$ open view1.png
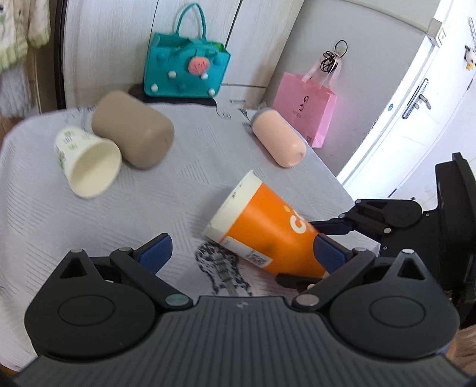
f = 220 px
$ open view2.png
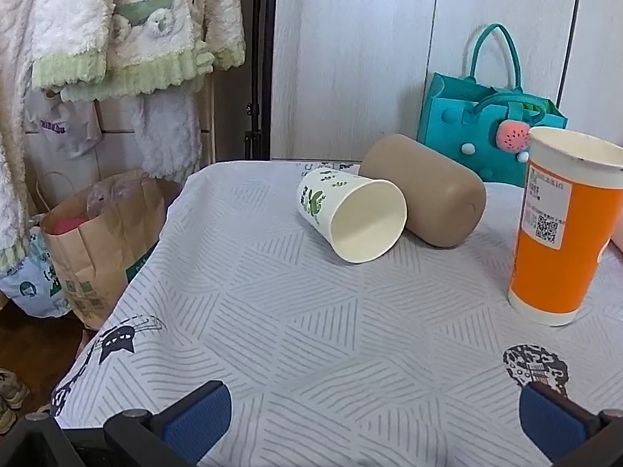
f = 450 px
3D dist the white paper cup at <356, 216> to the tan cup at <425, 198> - 6 centimeters.
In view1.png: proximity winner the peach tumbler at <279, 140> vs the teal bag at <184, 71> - The peach tumbler.
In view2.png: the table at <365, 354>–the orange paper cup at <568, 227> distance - 15 centimeters.
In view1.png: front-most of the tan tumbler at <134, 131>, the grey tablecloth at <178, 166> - The tan tumbler.
